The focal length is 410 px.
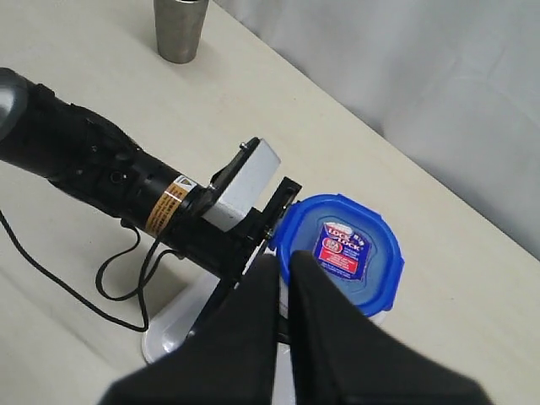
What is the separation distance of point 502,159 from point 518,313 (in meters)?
0.222

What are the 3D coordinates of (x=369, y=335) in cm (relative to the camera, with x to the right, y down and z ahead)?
(1.7, 2.6, 7.2)

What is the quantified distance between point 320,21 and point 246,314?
0.675 meters

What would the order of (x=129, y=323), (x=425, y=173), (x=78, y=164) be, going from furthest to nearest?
(x=425, y=173)
(x=129, y=323)
(x=78, y=164)

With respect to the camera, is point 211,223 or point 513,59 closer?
point 211,223

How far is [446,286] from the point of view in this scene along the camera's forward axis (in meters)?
0.594

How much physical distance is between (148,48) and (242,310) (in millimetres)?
694

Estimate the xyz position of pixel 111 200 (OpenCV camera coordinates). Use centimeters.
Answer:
(-12.2, 1.2, 32.5)

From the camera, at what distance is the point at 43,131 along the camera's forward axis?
11.20 inches

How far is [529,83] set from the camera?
1.712 ft

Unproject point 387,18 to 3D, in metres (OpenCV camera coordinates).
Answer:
(0.170, -0.238, 0.600)

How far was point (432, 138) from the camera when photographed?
0.668 m

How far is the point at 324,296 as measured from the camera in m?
0.088

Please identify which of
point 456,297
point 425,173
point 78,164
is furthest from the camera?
point 425,173

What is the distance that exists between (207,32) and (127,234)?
16.65 inches

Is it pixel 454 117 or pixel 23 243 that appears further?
pixel 454 117

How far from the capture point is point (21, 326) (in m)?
0.433

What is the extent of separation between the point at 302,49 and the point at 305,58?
1.8 cm

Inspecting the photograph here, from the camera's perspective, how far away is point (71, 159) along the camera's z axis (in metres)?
0.306

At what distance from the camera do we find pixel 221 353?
0.066 meters

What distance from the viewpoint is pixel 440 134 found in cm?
65.4

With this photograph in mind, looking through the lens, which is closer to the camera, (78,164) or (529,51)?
(78,164)

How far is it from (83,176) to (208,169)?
288 millimetres
